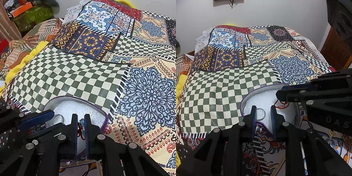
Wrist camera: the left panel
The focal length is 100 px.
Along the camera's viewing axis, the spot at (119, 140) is 132 millimeters out.
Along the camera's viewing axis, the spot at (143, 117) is 140 millimeters out.
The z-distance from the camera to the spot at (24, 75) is 225 millimeters.
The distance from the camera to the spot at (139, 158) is 53 millimeters.
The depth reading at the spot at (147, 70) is 184 millimeters.
